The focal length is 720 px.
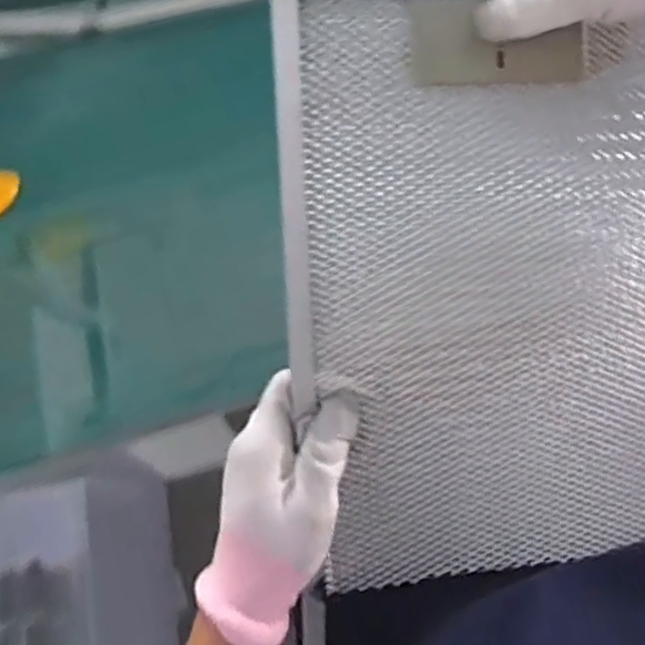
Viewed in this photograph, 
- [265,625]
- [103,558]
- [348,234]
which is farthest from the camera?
[103,558]

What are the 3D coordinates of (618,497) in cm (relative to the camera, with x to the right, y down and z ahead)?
(17.9, 10.3, 43.0)

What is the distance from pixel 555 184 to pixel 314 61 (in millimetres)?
134

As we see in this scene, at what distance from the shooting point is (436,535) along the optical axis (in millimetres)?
443

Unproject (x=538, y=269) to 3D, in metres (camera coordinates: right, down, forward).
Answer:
(0.115, -0.028, 0.368)

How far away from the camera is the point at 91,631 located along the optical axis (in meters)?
1.035

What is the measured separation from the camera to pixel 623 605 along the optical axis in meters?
0.284

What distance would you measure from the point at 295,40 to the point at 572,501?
309mm

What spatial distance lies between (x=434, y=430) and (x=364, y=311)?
85 mm

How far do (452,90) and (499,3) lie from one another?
0.160 feet

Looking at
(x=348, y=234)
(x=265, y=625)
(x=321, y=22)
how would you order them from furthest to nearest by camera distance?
(x=265, y=625)
(x=348, y=234)
(x=321, y=22)

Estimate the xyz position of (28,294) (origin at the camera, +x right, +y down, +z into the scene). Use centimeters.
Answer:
(-34.0, -4.4, 94.3)

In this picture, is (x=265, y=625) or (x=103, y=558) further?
(x=103, y=558)

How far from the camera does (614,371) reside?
0.392m

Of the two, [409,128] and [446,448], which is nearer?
[409,128]

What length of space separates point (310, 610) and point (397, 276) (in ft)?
0.711

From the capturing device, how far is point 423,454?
0.422 meters

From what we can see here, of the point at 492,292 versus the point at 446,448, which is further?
the point at 446,448

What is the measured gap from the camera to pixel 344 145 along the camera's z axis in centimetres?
33.7

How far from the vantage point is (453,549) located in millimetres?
445

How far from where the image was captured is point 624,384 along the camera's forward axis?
39.5 cm

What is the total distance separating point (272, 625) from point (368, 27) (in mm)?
300

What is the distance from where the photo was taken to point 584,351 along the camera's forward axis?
1.277 ft
